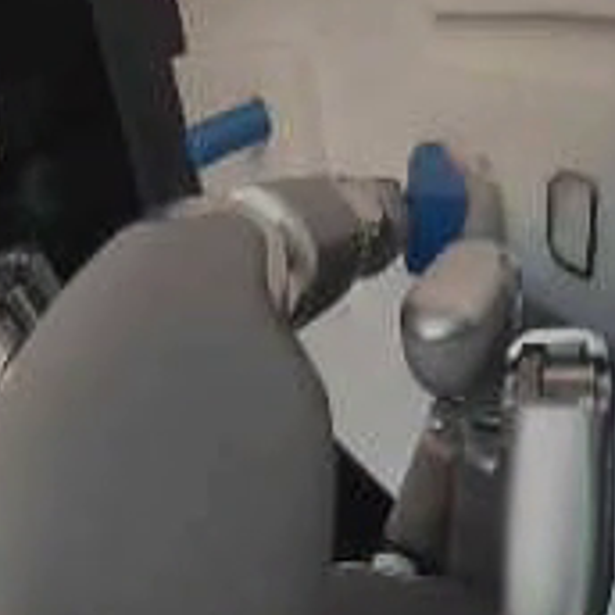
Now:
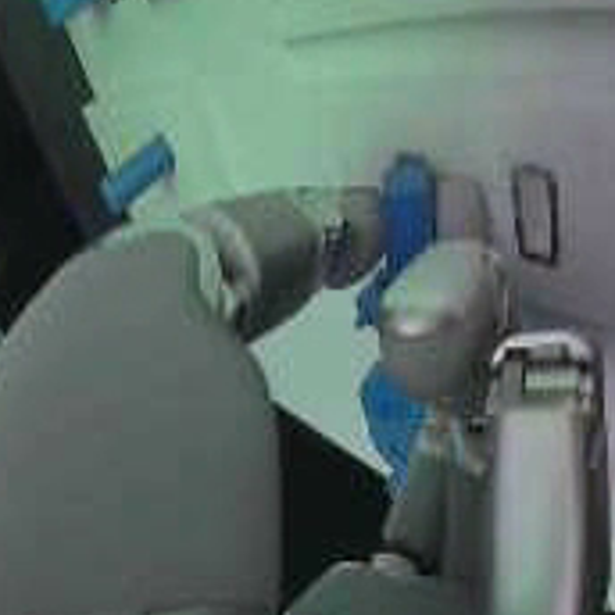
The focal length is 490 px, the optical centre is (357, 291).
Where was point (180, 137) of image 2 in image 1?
[281, 103]
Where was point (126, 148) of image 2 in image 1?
[214, 106]
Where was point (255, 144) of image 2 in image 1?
[372, 129]
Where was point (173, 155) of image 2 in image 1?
[270, 122]
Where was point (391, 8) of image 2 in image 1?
[594, 0]
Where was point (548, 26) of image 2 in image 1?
out of view
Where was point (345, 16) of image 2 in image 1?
out of view
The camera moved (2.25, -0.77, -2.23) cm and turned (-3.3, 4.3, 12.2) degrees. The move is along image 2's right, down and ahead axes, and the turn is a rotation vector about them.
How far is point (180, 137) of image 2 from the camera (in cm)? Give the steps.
Same point in image 1: (281, 103)
Lens distortion: too large to triangulate
Estimated depth ~ 21.7 cm
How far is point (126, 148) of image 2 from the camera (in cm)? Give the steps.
Same point in image 1: (214, 106)
Lens distortion: too large to triangulate
Estimated depth ~ 27.0 cm
